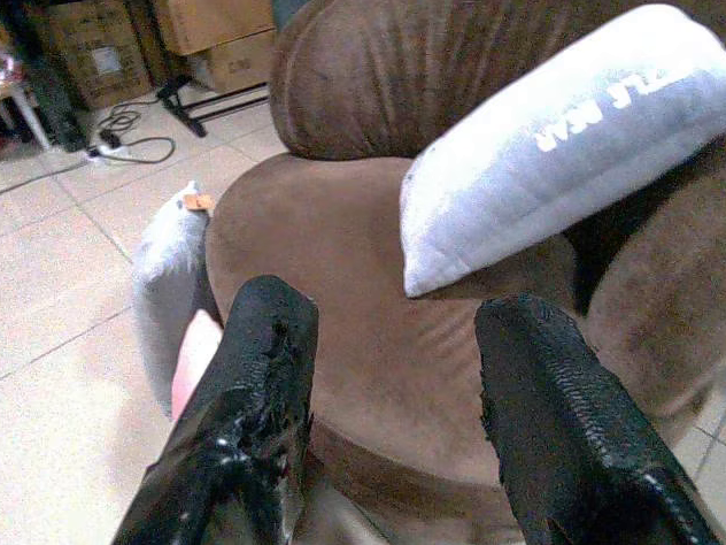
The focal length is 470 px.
the surface at [332, 228] range from camera - 27.6 inches
nearest to cam (the surface at [454, 40]|the surface at [415, 167]) - the surface at [415, 167]
the surface at [283, 270] depth - 25.5 inches
camera range to the surface at [241, 253] - 27.2 inches
3D distance between the surface at [410, 297] and the surface at [241, 253] - 10.4 inches
closest to lens, the surface at [410, 297] or the surface at [153, 314] - the surface at [410, 297]
d(the surface at [332, 228], the surface at [454, 40]) - 15.6 inches
